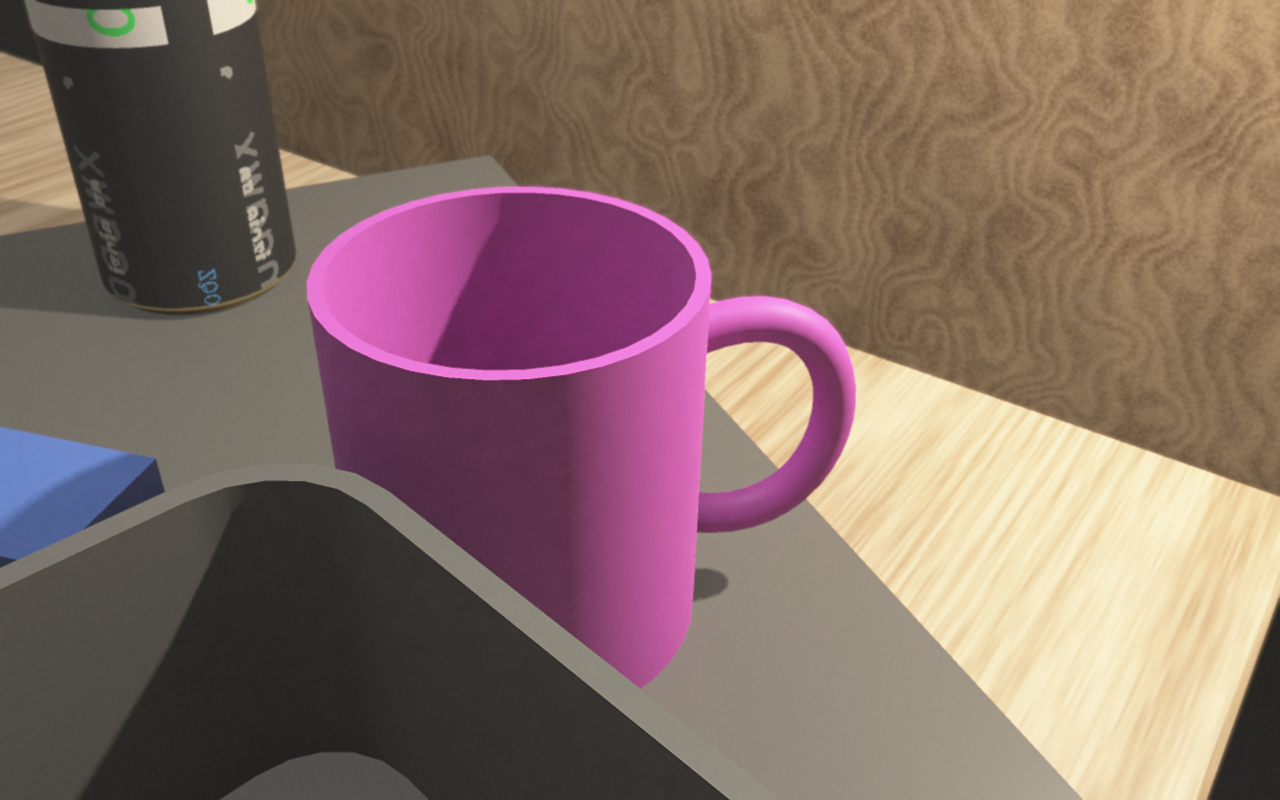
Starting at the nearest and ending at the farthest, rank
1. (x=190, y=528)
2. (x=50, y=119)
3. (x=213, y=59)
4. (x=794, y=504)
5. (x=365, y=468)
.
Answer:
(x=190, y=528), (x=365, y=468), (x=794, y=504), (x=213, y=59), (x=50, y=119)

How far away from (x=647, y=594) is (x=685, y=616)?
0.027 m

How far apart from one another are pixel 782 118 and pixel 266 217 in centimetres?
34.1

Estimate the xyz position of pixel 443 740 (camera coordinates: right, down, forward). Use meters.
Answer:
(-0.036, 0.063, 0.219)

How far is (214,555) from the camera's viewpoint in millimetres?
210

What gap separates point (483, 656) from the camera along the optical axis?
0.191m

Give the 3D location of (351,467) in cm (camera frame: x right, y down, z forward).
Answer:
(-5.8, 1.3, 23.6)

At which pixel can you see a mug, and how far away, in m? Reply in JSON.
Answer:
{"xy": [563, 439], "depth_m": 0.216}

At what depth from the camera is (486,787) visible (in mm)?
213

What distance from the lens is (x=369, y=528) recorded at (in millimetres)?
205

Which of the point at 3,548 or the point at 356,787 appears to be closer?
the point at 356,787

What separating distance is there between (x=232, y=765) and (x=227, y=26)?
0.227 metres

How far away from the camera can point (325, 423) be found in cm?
34.9

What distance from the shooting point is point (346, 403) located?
0.739 feet

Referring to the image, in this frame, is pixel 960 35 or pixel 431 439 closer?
pixel 431 439

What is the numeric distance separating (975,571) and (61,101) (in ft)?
0.988

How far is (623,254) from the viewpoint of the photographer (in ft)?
0.890

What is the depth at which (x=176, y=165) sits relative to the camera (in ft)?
1.204
